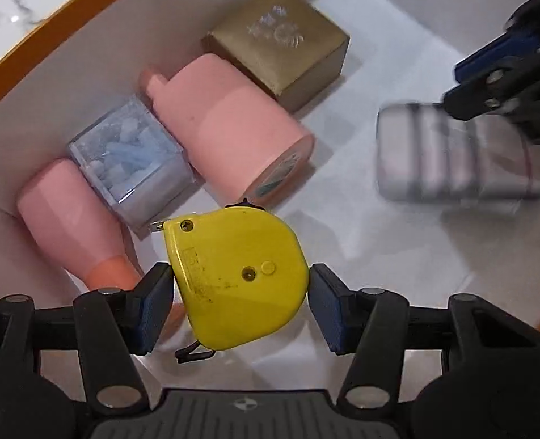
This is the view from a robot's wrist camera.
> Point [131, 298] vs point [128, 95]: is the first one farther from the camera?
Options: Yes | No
No
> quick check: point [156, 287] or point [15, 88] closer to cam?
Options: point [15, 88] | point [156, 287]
point [156, 287]
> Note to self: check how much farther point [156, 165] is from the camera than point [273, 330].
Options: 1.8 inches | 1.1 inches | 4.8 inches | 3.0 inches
1.8 inches
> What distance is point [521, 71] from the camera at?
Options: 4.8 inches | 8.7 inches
4.8 inches
